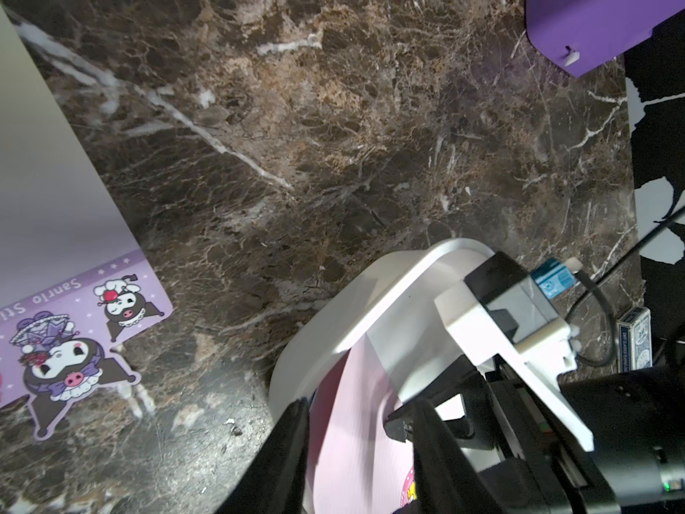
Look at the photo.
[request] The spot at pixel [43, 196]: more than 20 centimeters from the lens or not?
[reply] Nope
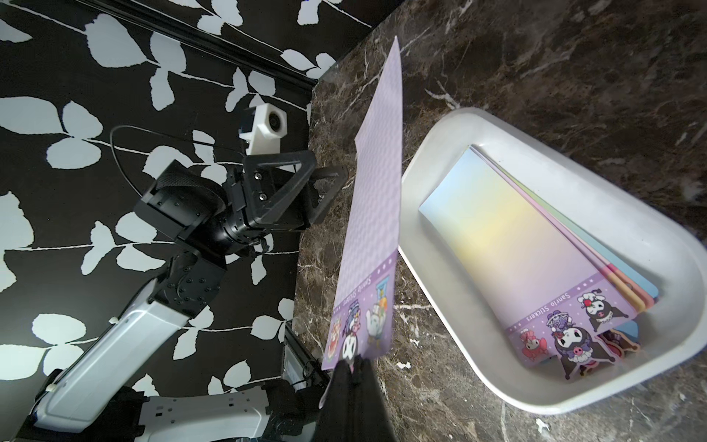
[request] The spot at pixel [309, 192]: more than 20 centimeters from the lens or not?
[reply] Yep
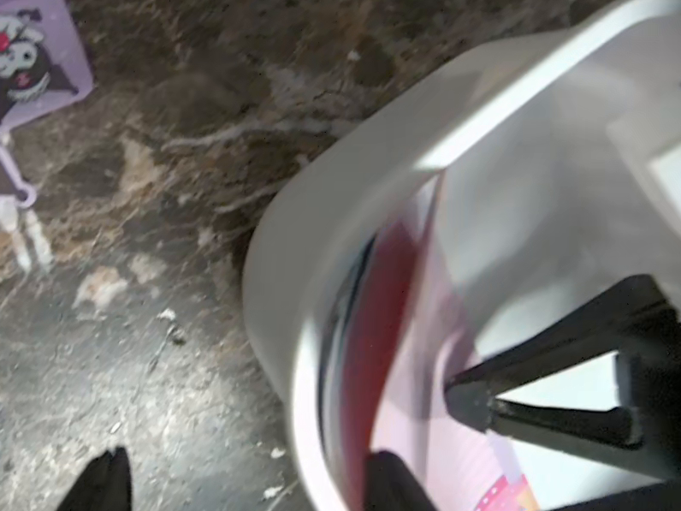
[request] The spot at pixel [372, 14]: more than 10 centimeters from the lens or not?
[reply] Yep
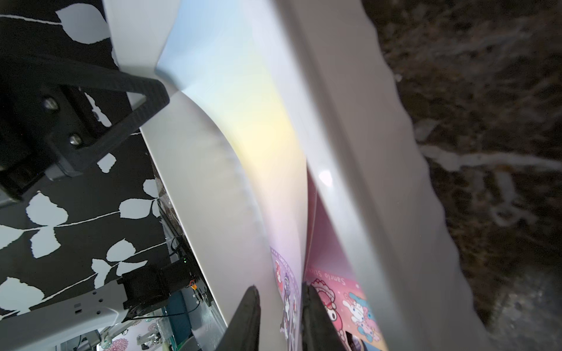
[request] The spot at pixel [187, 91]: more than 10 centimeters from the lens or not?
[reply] Yep
